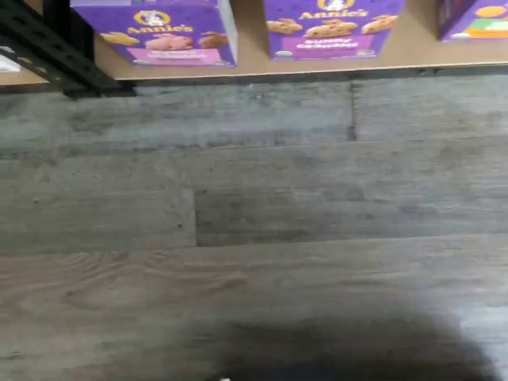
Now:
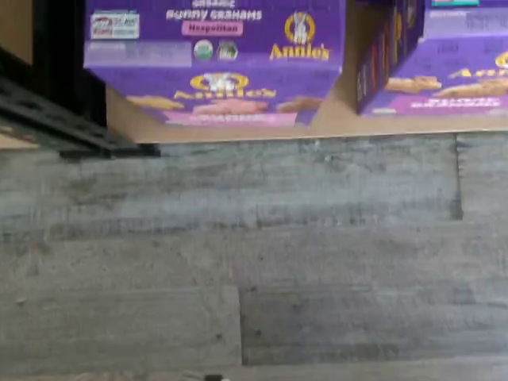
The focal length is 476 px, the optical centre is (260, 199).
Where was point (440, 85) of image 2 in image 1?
[301, 26]
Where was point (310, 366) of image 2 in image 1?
[245, 246]
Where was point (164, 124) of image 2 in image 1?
[133, 63]
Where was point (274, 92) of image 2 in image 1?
[191, 28]
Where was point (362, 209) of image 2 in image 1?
[284, 134]
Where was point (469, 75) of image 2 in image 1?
[311, 16]
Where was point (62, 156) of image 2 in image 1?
[65, 94]
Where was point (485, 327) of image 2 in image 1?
[371, 217]
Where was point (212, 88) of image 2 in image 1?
[149, 23]
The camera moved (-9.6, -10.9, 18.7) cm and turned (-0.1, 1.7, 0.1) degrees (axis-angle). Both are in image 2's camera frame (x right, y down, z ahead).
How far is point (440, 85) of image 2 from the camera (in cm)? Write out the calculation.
Match in image 1: (301, 26)
Lens distortion: small
Corrected for the turn = (301, 26) rotated by (0.1, -1.7, -0.1) degrees = (287, 25)
Disparity in x = 287 - 440 = -153 px
Pixels from centre = 287 - 260 = 27 px
Depth = (focal length × move right - pixels from centre × move ahead) / disparity = (476 × (-9.6) - 27 × 18.7) / (-153) = (-4569.6 - 504.9) / (-153) = -5074.5 / (-153) = 33.2 cm
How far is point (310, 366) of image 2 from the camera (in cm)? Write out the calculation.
Match in image 1: (245, 246)
Lens distortion: small
Corrected for the turn = (245, 246) rotated by (0.1, -1.7, -0.1) degrees = (231, 245)
Disparity in y = 245 - 366 = -121 px
Pixels from centre = 245 - 199 = 46 px
Depth = (focal length × move down - pixels from centre × move ahead) / disparity = (476 × (-10.9) - 46 × 18.7) / (-121) = (-5188.4 - 860.2) / (-121) = -6048.6 / (-121) = 50.0 cm
